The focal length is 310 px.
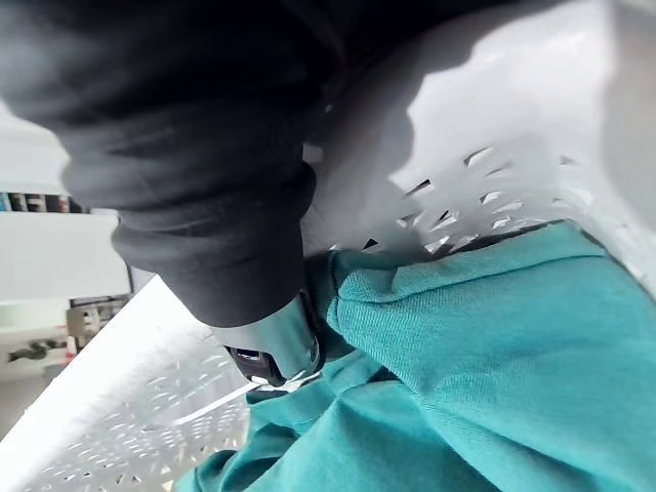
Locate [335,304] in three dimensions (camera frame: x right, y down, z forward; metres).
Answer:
(0.004, 0.013, 0.081)

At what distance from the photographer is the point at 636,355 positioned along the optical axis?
0.239 feet

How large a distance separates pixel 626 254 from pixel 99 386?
0.474 ft

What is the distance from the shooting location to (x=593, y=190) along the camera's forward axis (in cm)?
6.8

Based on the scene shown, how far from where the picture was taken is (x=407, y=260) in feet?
0.305

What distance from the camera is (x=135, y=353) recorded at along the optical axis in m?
0.081

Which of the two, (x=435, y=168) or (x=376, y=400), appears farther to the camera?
(x=376, y=400)

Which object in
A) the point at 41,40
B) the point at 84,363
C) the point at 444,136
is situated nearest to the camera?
the point at 41,40

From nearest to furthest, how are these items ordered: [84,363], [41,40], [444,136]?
[41,40], [444,136], [84,363]

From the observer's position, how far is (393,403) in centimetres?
8.9

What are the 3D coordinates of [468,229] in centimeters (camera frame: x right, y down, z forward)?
(4.2, -0.8, 8.7)

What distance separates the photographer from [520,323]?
0.252ft

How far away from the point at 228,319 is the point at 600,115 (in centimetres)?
8.0

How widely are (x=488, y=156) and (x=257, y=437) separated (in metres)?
0.133

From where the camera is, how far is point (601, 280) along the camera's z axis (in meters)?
0.076

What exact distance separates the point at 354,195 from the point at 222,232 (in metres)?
0.034

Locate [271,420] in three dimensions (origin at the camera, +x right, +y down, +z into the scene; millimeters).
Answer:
(-20, 67, 126)

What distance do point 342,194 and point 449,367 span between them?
0.051m

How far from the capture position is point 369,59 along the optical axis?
0.055m

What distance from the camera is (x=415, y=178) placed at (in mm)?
71

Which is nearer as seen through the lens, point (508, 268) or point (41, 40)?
point (41, 40)

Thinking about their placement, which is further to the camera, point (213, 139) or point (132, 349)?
point (132, 349)

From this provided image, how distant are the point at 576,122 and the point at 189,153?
0.068m
